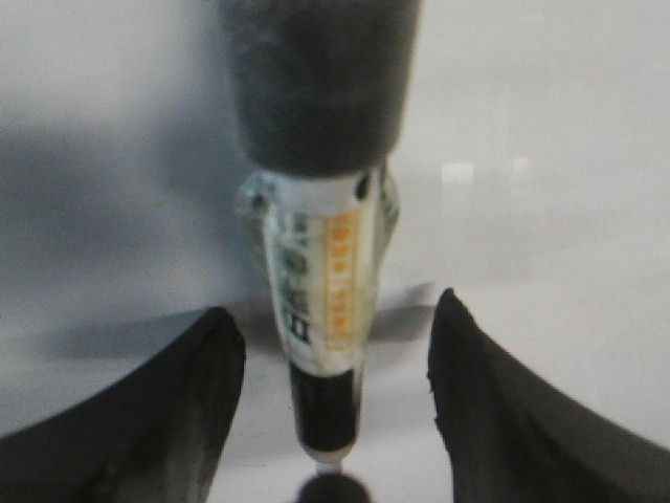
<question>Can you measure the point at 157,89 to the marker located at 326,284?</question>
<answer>4.3 cm.</answer>
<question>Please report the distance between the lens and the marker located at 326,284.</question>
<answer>8.8 cm.</answer>
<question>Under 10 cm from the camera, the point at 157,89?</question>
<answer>Yes.</answer>
